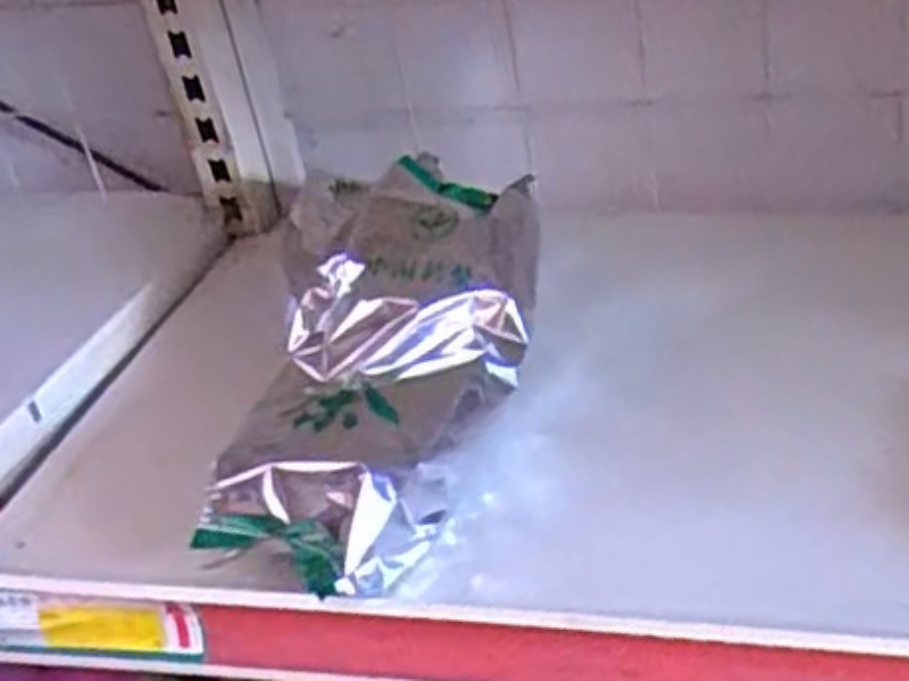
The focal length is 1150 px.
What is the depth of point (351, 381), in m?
0.439
